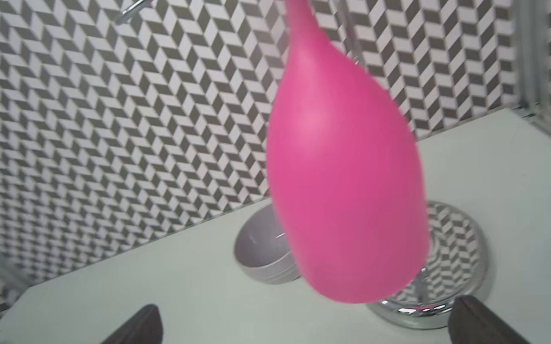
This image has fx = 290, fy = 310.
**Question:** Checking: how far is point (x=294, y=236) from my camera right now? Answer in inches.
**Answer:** 5.7

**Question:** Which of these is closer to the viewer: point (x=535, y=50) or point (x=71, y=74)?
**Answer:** point (x=535, y=50)

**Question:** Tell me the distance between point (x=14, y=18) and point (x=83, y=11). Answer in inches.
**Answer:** 4.4

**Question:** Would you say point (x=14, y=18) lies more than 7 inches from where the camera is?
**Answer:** yes

